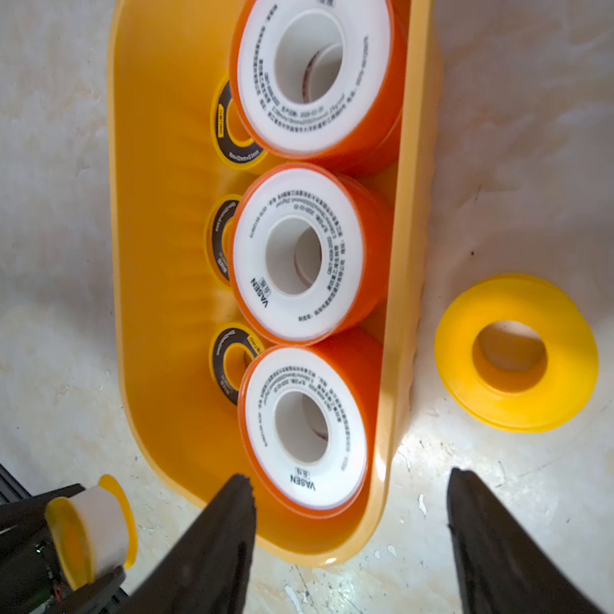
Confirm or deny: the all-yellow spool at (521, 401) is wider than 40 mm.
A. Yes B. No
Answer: A
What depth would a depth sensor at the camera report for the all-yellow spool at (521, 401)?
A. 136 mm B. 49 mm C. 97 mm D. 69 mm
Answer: A
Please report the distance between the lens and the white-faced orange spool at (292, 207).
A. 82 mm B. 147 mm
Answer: B
